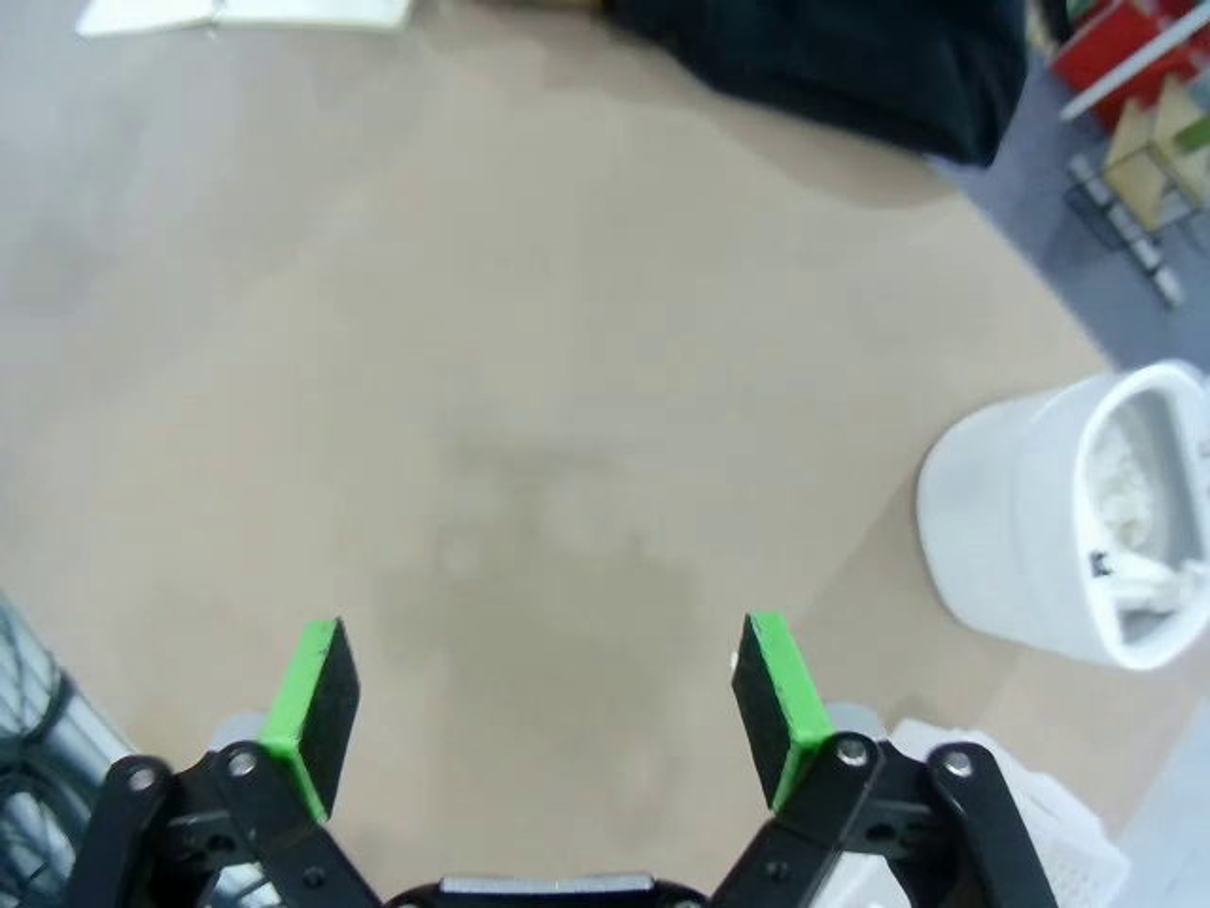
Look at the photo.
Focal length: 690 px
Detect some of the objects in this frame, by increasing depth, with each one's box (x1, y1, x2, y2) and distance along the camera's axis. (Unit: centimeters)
1. white plastic bin: [917, 361, 1210, 670]; 27.5 cm
2. black fabric bag: [607, 0, 1027, 166]; 30.5 cm

